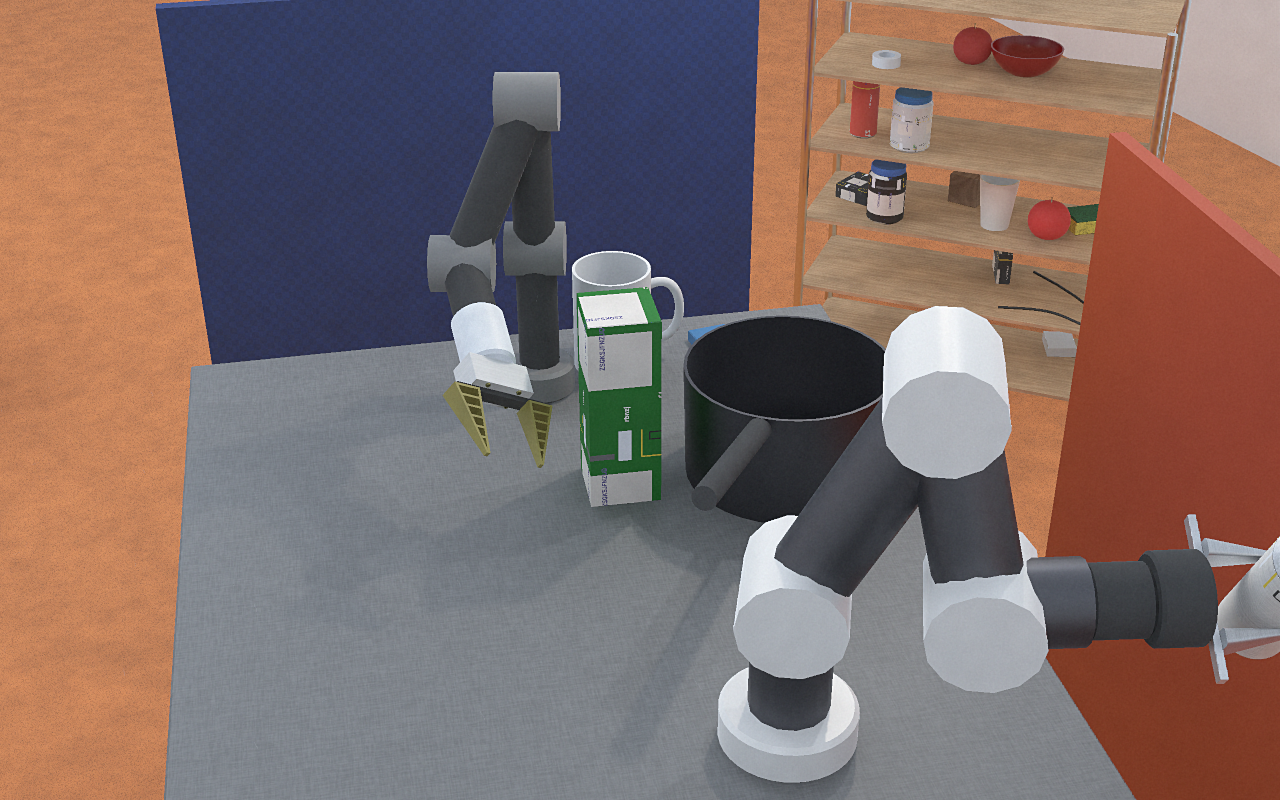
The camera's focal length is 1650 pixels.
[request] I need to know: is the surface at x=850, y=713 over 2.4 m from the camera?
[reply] No.
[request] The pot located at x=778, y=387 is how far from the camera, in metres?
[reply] 1.68
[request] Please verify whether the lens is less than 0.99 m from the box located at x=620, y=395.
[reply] No.
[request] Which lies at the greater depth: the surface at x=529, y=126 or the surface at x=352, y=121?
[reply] surface at x=352, y=121
